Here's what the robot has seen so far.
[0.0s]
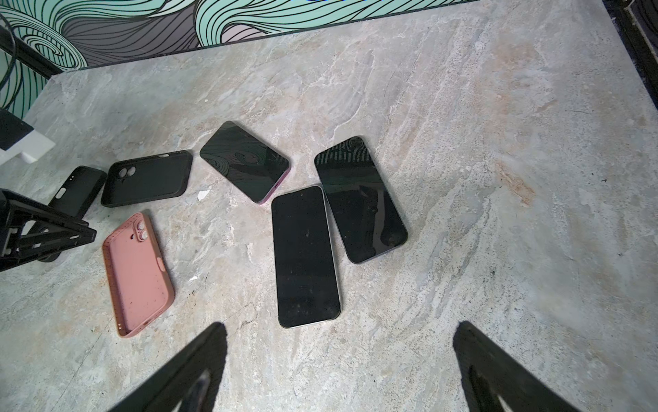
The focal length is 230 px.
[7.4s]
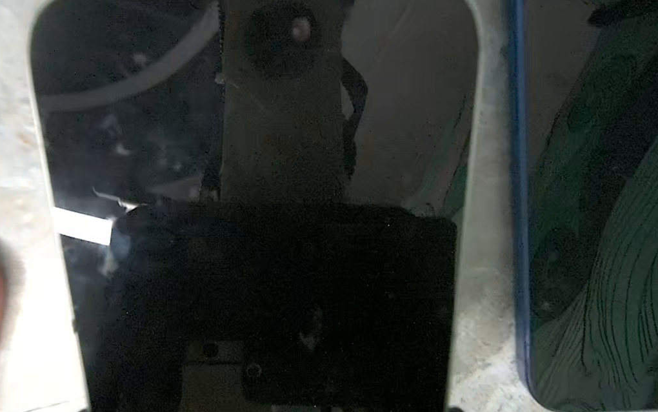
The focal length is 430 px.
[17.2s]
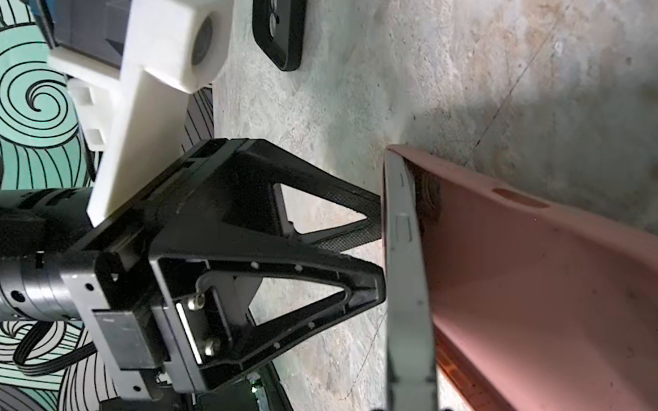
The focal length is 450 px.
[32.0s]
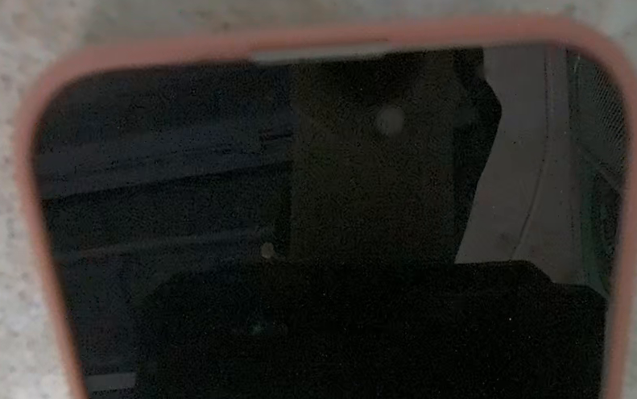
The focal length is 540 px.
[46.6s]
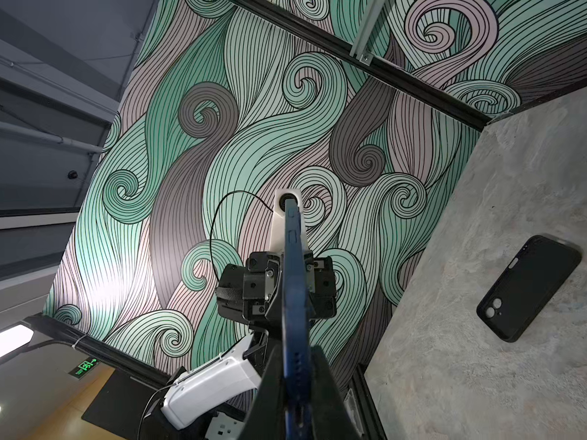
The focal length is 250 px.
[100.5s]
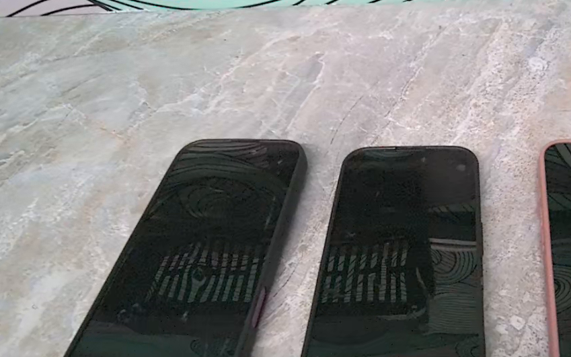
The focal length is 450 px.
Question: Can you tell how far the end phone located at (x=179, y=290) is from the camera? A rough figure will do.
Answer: 9 inches

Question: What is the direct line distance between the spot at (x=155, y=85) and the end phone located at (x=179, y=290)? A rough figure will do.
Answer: 7 inches

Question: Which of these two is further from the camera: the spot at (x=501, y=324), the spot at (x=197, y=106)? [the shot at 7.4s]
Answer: the spot at (x=501, y=324)

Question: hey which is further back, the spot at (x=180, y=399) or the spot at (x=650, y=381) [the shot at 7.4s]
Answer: the spot at (x=650, y=381)

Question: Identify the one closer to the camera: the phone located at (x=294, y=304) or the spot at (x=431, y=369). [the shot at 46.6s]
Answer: the phone located at (x=294, y=304)

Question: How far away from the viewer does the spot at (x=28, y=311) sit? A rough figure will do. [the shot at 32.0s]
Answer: 3 inches

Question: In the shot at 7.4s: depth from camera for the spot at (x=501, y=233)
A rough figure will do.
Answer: 6 inches

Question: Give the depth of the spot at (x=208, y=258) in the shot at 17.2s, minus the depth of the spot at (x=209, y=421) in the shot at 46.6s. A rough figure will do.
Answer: -11 inches

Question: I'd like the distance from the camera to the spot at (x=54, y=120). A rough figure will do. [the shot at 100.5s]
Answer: 14 inches

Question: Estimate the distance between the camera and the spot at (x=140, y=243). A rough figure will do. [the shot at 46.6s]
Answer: 29 inches

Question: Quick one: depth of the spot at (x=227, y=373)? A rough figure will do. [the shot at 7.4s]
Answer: 3 inches

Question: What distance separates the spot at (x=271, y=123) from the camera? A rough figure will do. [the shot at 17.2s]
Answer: 15 inches

